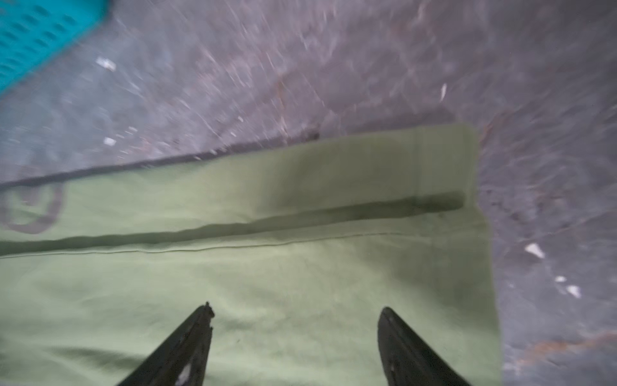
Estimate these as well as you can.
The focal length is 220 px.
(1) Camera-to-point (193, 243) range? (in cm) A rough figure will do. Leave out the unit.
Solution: 15
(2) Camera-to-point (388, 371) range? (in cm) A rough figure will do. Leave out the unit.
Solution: 8
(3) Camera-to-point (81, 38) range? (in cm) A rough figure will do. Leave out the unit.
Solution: 16
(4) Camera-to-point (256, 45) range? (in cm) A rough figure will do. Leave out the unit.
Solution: 13
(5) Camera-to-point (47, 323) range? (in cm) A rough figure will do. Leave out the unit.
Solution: 20
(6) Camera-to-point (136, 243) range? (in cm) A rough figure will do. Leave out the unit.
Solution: 17
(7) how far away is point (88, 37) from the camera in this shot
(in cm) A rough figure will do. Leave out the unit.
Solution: 16
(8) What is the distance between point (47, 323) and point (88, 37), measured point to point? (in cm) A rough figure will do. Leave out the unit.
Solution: 24
